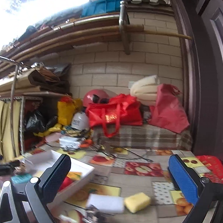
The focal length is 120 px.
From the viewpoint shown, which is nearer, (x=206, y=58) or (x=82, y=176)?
(x=82, y=176)

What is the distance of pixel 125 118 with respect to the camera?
2.566 ft

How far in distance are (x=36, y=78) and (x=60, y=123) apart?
1.555 feet

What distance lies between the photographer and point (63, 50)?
4.214 ft

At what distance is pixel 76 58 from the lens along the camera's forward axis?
1.265m

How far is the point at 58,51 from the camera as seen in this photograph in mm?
1288

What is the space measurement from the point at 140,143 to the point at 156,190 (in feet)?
1.596

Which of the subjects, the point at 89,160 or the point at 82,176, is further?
the point at 89,160

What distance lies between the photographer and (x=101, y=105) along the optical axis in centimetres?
86.2

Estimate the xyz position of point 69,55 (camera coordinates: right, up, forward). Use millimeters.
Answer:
(-532, 706, 1290)

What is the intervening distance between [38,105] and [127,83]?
99.2 cm

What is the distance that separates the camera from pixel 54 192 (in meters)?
0.070

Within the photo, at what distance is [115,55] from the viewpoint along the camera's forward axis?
116.4 centimetres

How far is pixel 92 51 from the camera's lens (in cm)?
122.3

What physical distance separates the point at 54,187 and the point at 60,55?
161.5 centimetres

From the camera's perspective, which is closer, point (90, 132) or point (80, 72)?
point (90, 132)

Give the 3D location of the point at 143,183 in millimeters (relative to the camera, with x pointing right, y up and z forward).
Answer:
(103, -241, 329)
